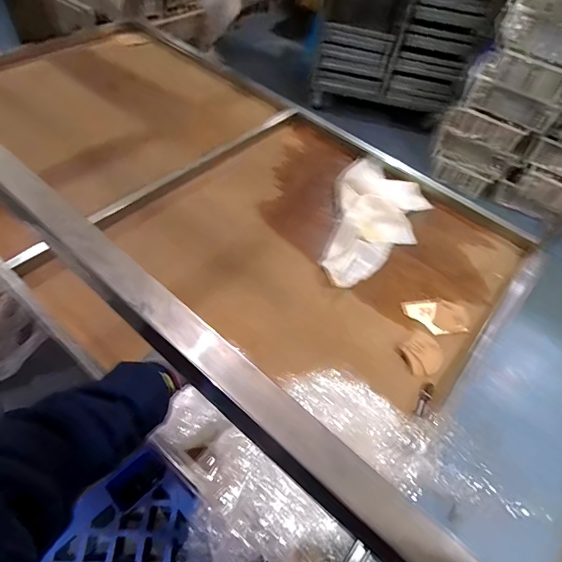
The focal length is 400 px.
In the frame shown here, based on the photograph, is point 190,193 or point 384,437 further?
point 190,193

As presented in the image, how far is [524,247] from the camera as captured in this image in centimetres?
118.2

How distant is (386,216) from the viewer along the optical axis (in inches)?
44.91

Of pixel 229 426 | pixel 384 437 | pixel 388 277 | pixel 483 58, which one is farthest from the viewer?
pixel 483 58

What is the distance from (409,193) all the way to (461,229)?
20.1cm

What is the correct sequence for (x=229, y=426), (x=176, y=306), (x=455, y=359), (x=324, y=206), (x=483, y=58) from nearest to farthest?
(x=176, y=306) → (x=229, y=426) → (x=455, y=359) → (x=324, y=206) → (x=483, y=58)

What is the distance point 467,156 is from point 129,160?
1.885 m

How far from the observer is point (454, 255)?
109.8 cm

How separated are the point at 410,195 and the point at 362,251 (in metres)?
0.324

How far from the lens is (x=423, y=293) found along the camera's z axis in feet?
3.362

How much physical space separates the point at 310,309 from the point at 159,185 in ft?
1.787

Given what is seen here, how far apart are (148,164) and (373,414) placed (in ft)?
4.095

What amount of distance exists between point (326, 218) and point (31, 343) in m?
1.081

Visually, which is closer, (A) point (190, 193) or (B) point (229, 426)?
(B) point (229, 426)

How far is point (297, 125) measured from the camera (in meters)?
1.383

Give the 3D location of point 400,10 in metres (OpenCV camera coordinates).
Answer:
(0.715, -1.615, 2.390)

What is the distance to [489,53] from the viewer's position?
196.2 cm

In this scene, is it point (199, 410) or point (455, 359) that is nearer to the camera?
point (199, 410)

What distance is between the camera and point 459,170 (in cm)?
240.1

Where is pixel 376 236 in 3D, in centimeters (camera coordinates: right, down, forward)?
(26.1, -12.1, 109.2)

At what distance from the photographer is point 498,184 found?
230.5 cm

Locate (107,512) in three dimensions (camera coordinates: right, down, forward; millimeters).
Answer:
(-524, 702, 1201)

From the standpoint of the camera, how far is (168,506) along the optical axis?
1.260 metres
